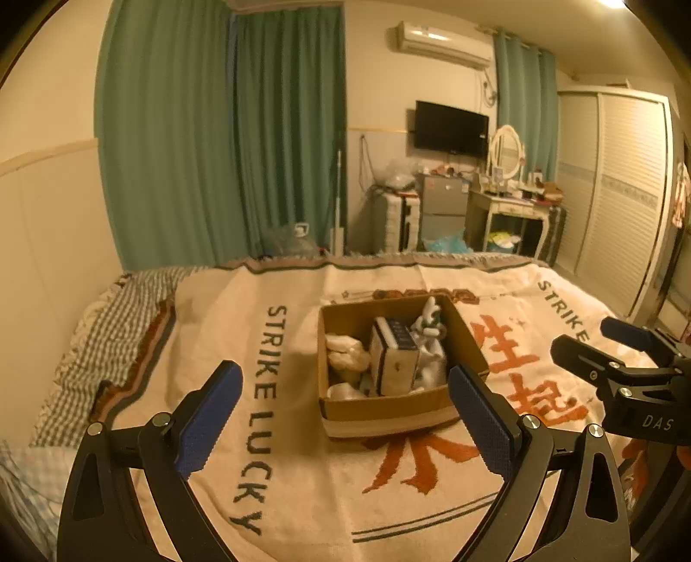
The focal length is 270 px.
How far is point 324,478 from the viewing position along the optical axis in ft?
0.927

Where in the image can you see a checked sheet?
(108, 329)

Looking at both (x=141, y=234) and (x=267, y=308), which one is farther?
(x=141, y=234)

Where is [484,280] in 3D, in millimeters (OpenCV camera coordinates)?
(388, -27, 657)

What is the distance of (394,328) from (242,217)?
209.1cm

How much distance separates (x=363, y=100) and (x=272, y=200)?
1.158 meters

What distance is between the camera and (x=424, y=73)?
63.64 inches

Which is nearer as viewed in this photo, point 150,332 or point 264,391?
point 264,391

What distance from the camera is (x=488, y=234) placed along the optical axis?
195.3 cm

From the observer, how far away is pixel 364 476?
28.4 cm

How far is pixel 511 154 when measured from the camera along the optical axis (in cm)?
189.4

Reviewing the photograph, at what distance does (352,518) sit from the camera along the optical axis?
22.6 cm

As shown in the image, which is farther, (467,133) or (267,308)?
(467,133)

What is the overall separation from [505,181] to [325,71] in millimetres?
1821

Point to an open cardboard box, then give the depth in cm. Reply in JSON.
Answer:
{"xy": [389, 409], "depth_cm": 28.3}

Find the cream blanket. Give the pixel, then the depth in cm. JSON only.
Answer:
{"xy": [268, 389], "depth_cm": 41.2}

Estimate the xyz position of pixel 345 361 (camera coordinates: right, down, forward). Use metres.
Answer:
(0.005, 0.110, 0.404)

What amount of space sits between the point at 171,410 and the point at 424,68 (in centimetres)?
261.7

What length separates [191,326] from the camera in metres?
0.454

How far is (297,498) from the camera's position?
252mm
